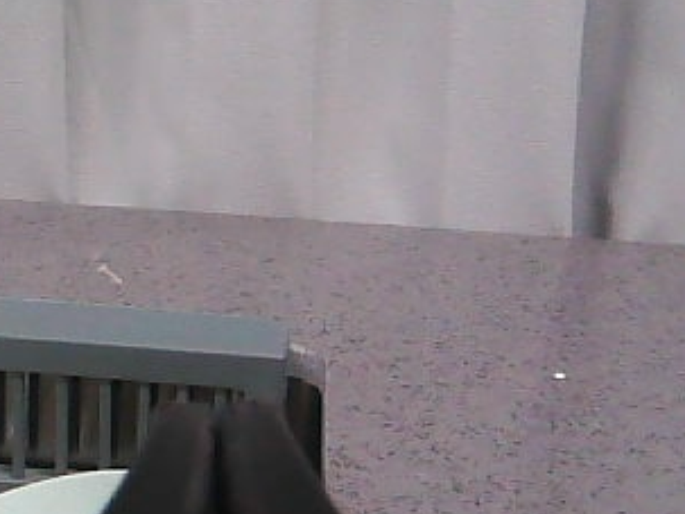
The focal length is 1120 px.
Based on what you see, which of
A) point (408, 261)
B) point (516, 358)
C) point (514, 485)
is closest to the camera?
point (514, 485)

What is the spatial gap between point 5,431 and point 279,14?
0.252 metres

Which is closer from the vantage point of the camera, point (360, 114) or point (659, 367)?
point (659, 367)

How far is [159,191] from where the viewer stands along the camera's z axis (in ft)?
1.980

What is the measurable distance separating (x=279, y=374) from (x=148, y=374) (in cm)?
5.0

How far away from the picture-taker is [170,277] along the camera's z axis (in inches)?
21.07

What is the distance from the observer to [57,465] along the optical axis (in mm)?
431

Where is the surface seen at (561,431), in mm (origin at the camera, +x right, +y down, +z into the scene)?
(81, 64, 433)

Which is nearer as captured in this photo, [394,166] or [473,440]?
[473,440]

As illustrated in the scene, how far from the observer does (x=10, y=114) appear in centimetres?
58.3

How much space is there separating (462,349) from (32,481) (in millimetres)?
187

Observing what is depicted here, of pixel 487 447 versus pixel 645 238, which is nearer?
pixel 487 447

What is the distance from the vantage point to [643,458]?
41.8cm

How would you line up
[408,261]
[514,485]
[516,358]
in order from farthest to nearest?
[408,261], [516,358], [514,485]

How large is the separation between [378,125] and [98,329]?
8.54 inches

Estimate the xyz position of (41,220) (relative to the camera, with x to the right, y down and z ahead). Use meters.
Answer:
(-0.160, -0.019, 0.583)

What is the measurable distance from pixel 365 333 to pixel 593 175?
16.5cm

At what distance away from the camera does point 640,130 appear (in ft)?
1.894

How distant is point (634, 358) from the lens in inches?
19.45

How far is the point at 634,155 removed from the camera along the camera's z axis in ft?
1.910

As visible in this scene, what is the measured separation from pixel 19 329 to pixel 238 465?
1.128 ft

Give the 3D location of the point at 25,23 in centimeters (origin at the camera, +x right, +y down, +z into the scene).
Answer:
(-16.4, -12.2, 56.5)

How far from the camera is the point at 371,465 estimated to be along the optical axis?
39.9cm
